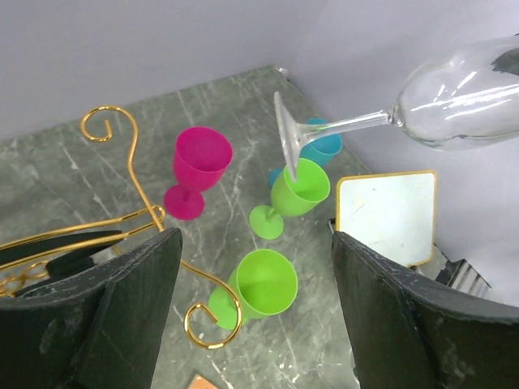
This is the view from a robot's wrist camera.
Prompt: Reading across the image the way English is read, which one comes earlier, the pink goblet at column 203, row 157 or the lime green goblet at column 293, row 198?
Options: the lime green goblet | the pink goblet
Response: the pink goblet

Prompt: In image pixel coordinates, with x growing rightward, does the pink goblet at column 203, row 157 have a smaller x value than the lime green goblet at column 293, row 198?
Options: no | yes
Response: yes

